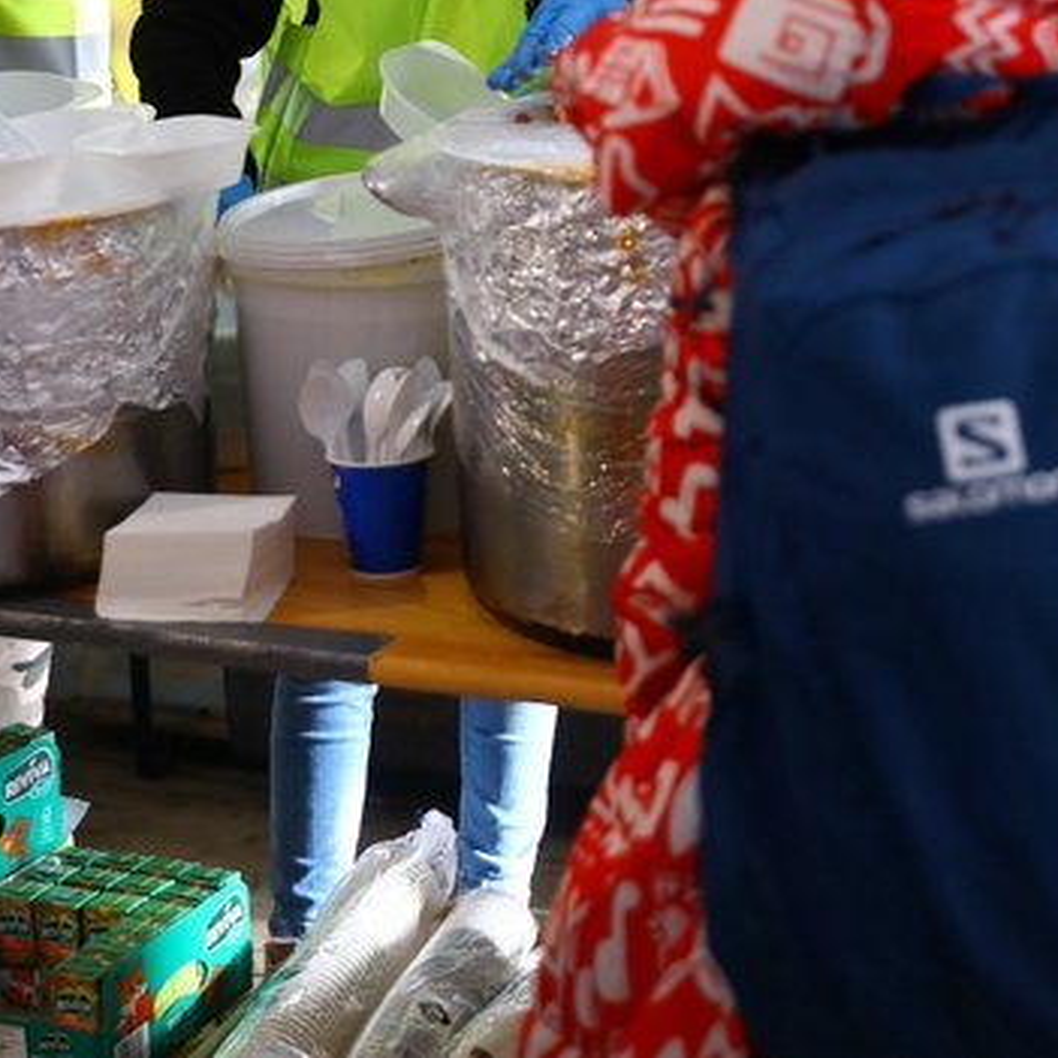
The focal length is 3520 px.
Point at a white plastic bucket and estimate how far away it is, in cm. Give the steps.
Location: (327, 314)
Endpoints: (305, 532), (342, 176)
Size in the image = √((342 − 305)² + (532 − 176)²) = 358 px
True size ≈ 30.9 cm
Depth = focal length × true size / size in the image = 3520 × 30.9 / 358 = 303.8 cm
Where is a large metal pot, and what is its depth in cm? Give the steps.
Location: (541, 357)
Endpoints: (504, 110), (577, 646)
Size in the image = √((577 − 504)² + (646 − 110)²) = 541 px
True size ≈ 43.4 cm
Depth = focal length × true size / size in the image = 3520 × 43.4 / 541 = 282.4 cm
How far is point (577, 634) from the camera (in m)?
2.84
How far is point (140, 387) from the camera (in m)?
3.01
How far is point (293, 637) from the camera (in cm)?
290.7
